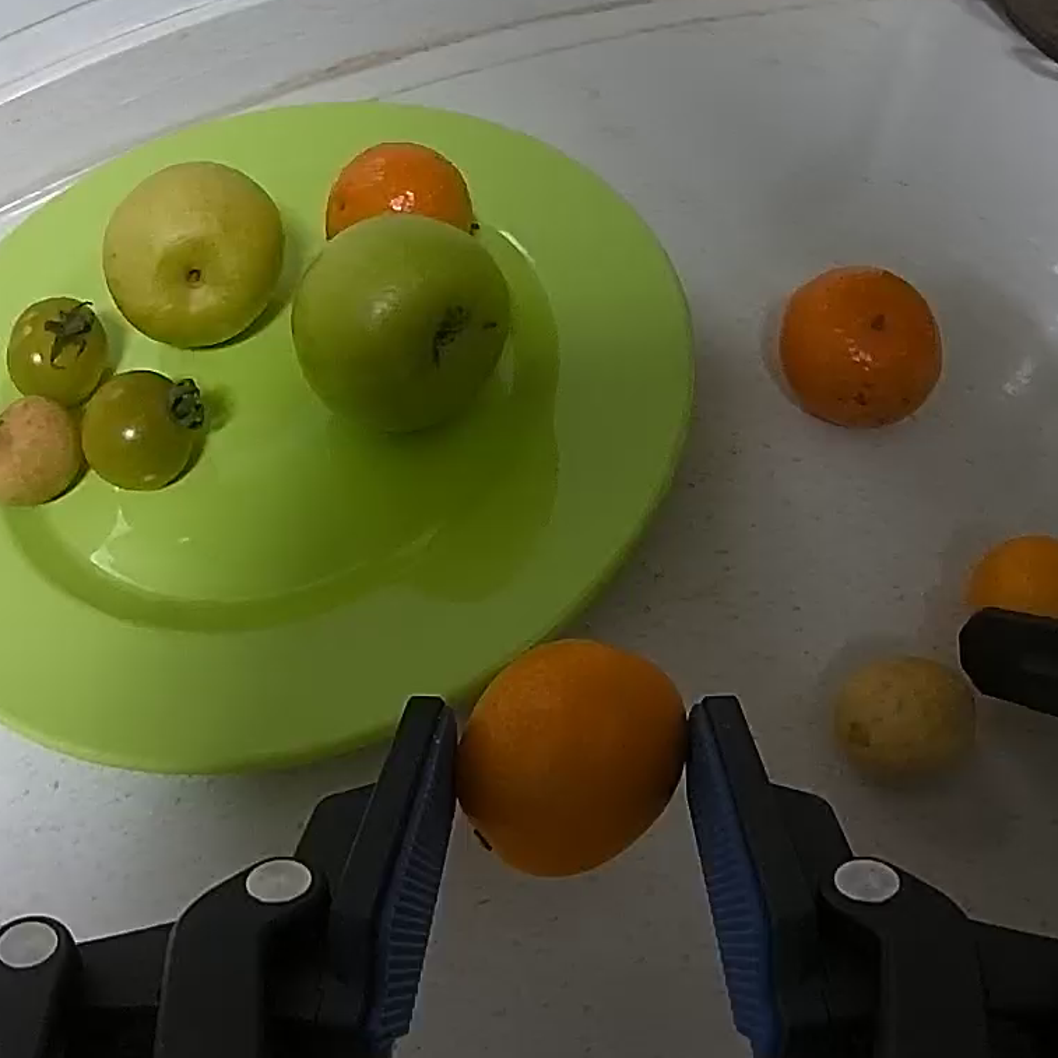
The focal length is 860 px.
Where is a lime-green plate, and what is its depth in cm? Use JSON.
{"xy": [327, 572], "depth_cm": 18.3}
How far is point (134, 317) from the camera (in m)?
0.194
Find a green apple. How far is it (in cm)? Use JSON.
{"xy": [406, 301], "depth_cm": 17.3}
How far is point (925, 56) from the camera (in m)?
0.356
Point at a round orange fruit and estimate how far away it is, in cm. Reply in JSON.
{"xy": [576, 742], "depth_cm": 11.0}
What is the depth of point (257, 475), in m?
0.197
